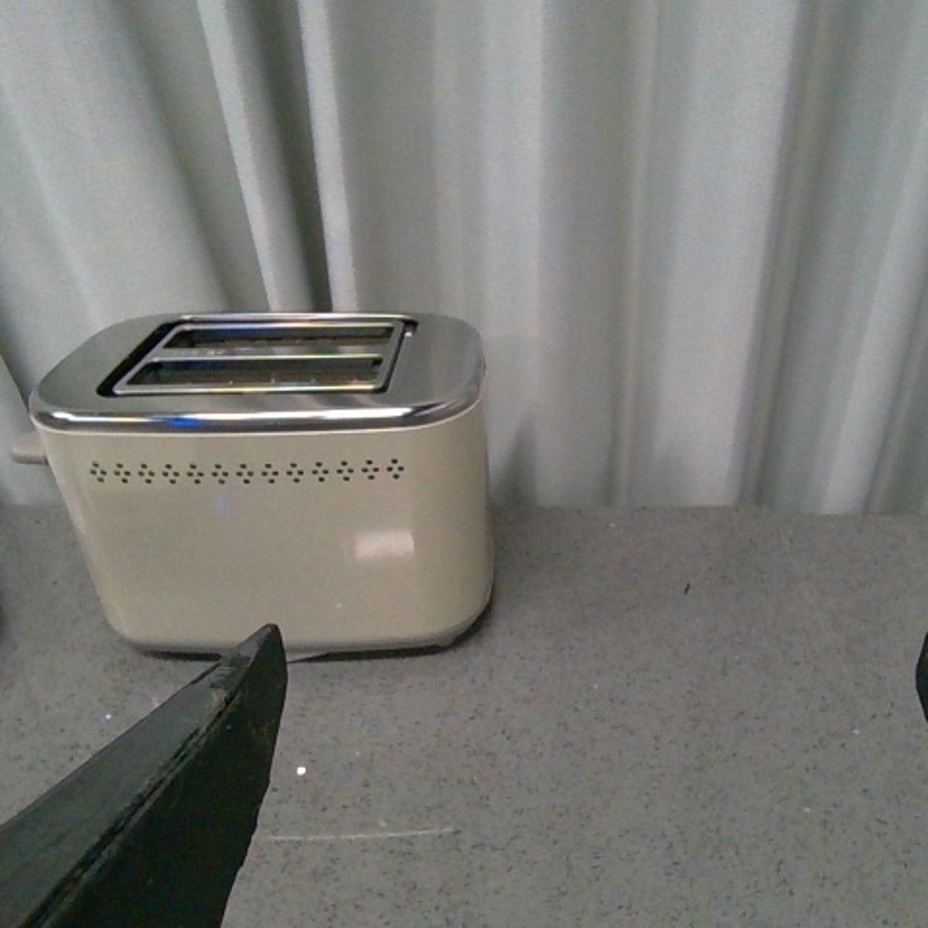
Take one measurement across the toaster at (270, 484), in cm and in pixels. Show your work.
True size ≈ 23.6 cm
Opposite edges: (61, 491), (486, 478)
Size in pixels = √((486 − 61)² + (491 − 478)²) = 425 px
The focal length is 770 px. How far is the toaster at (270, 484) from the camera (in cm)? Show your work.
Distance = focal length × true size / size in pixels = 770 × 23.6 / 425 = 42.8 cm
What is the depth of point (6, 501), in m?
0.66
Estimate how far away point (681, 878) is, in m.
0.36
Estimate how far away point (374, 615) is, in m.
0.46
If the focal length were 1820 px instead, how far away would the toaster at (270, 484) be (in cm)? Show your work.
Distance = focal length × true size / size in pixels = 1820 × 23.6 / 425 = 101.1 cm
